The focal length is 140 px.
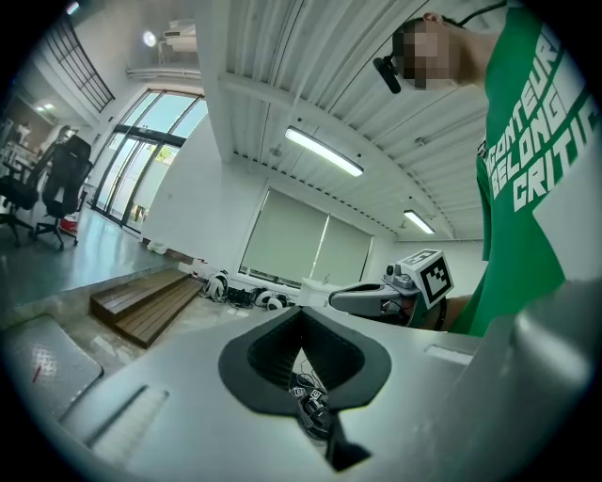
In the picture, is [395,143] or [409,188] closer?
[395,143]

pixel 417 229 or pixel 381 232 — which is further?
pixel 381 232

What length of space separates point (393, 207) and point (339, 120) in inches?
95.05

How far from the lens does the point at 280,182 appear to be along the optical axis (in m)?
3.240

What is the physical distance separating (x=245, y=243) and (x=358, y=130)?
2.859m

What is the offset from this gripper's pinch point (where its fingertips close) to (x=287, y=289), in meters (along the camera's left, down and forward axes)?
(0.305, 1.159, 3.192)

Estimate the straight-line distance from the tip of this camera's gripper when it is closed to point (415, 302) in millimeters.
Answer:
168

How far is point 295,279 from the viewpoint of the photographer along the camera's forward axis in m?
3.546

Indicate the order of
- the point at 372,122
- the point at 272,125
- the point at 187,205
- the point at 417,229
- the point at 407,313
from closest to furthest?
1. the point at 407,313
2. the point at 372,122
3. the point at 272,125
4. the point at 187,205
5. the point at 417,229

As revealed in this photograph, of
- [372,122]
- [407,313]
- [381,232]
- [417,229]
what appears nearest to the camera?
[407,313]

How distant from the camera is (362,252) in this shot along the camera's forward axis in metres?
4.234

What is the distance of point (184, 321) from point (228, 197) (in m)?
2.469

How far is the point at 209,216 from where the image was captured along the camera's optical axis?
271.3cm

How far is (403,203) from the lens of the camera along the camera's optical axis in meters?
2.620

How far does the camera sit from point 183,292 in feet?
5.617

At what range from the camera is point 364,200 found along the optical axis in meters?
3.209

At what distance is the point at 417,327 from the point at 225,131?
305.8 centimetres

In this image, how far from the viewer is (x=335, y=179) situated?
2783 millimetres

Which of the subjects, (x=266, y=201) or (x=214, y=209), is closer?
(x=214, y=209)

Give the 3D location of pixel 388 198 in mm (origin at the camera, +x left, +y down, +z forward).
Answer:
(-1875, -870, 2691)

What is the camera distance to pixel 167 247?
238.5 cm

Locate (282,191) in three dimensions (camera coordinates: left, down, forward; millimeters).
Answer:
(407, -1130, 3282)

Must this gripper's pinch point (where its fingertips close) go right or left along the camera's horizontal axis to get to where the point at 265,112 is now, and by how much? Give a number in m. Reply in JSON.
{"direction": "left", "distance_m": 0.482}

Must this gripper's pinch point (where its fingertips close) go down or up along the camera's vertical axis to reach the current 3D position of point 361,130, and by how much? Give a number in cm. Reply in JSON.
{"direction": "up", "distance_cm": 142.1}

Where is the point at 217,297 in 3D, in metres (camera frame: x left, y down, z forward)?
(1.361, 0.980, 2.081)

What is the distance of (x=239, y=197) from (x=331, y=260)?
2.835 m

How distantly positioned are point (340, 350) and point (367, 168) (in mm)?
2608
